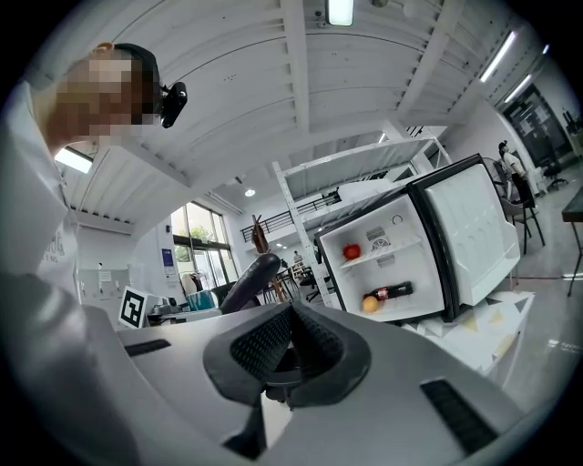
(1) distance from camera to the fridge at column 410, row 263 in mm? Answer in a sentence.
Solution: It's 506 millimeters away.
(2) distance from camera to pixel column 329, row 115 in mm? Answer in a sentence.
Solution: It's 1564 millimeters away.
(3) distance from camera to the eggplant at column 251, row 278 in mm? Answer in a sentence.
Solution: It's 203 millimeters away.
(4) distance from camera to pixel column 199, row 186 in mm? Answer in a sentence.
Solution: It's 1800 millimeters away.
